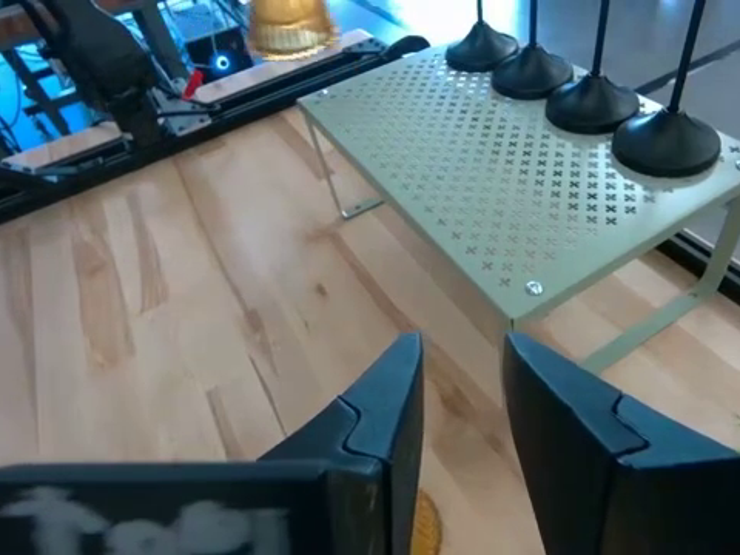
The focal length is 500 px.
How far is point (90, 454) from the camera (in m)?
0.39
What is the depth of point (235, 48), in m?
2.19
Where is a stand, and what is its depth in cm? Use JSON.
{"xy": [532, 71], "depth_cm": 40.4}
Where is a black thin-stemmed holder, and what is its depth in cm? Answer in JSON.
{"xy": [666, 145], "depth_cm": 31.6}
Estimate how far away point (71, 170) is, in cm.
65.0
